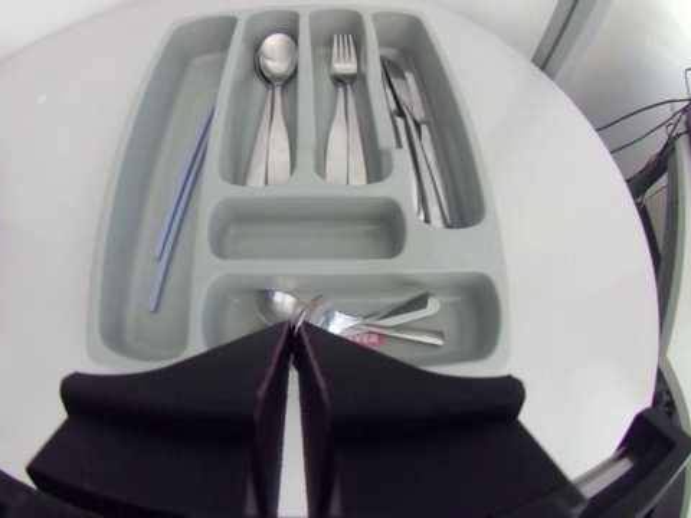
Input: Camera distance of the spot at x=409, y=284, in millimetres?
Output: About 210 millimetres from the camera.
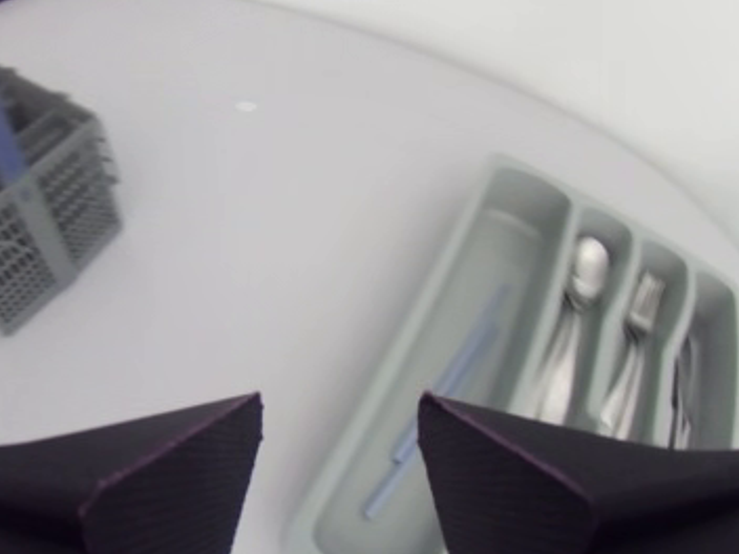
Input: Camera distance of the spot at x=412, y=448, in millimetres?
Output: About 294 millimetres from the camera.
